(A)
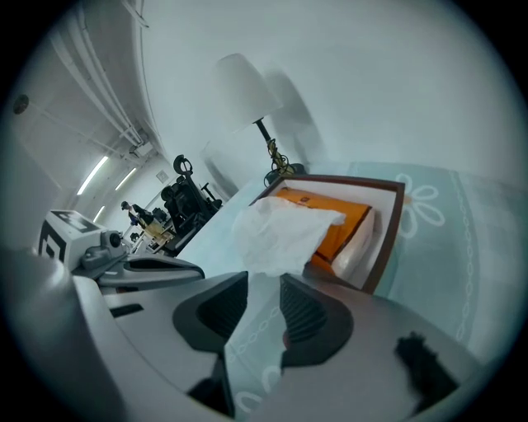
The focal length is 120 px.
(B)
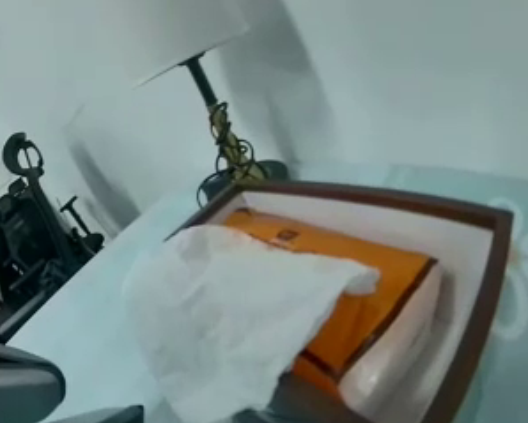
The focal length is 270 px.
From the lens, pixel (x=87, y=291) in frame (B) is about 14.6 inches away.
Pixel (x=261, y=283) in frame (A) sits 8.2 inches from the camera.
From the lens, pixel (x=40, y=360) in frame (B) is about 3.3 inches away.
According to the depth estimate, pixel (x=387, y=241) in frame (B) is 6.5 inches from the camera.
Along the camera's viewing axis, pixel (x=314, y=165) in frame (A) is 15.8 inches out.
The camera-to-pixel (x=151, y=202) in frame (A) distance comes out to 156.0 inches.
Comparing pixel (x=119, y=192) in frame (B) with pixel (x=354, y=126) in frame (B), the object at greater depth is pixel (x=119, y=192) in frame (B).
